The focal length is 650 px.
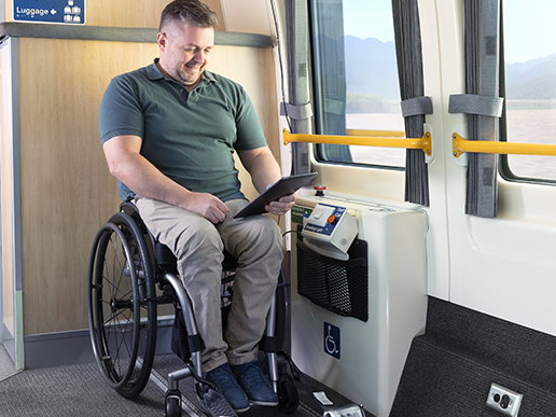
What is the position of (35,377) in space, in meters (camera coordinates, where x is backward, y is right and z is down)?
(-2.66, -1.01, 0.70)

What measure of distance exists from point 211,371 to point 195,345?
5.1 inches

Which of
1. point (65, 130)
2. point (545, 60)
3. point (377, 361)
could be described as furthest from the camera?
point (65, 130)

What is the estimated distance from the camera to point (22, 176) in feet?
8.91

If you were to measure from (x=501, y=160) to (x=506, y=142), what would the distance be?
22 centimetres

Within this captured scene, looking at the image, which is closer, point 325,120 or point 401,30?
point 401,30

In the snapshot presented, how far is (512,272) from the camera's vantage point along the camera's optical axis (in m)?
2.01

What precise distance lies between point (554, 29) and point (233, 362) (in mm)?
1446

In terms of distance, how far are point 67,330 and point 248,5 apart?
1.76 metres

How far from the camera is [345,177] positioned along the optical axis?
2739mm

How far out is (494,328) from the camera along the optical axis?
6.86ft

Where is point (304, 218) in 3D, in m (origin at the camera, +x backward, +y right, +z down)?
(-2.51, 0.10, 0.04)

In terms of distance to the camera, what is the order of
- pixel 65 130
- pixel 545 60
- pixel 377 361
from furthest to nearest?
pixel 65 130
pixel 377 361
pixel 545 60

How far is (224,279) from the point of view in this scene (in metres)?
2.32

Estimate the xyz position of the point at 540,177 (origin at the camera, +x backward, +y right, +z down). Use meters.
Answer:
(-1.97, 0.79, -0.09)

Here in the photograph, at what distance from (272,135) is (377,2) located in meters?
0.90

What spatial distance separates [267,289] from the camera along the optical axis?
223 centimetres

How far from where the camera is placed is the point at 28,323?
9.11 ft

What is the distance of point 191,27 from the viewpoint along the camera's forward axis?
2.41m

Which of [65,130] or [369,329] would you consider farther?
[65,130]

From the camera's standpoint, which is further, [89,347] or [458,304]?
[89,347]

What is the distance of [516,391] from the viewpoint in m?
1.91

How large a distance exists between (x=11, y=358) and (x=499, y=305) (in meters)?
2.11
